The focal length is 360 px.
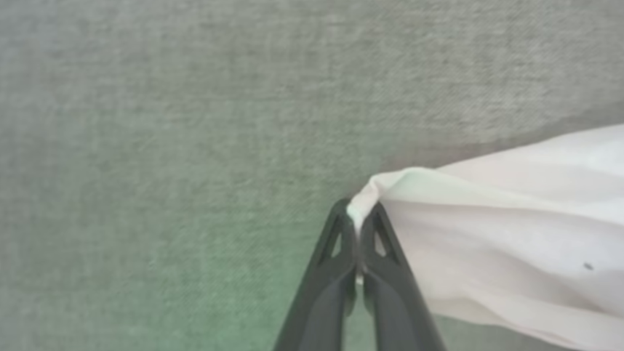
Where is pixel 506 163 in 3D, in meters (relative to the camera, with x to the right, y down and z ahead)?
(0.055, -0.003, 0.095)

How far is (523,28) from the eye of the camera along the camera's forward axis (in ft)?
0.318

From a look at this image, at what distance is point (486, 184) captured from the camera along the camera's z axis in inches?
3.76

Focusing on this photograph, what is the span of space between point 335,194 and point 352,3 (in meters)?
0.057

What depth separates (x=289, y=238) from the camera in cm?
11.4

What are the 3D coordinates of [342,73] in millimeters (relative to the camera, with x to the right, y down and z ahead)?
(9, -30, 105)

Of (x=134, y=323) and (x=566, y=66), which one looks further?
(x=134, y=323)

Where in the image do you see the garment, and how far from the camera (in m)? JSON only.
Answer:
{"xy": [592, 219], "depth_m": 0.092}

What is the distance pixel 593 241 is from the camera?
0.093 metres

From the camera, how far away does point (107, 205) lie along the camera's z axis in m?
0.119

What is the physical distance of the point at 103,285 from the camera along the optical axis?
0.124 m

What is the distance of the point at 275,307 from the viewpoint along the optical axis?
118mm

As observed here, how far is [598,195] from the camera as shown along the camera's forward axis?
0.091 m

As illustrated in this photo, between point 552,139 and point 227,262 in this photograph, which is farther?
point 227,262

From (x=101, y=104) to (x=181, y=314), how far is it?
0.227 feet

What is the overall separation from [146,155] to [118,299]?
0.047 metres

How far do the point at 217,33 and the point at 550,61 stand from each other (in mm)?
100
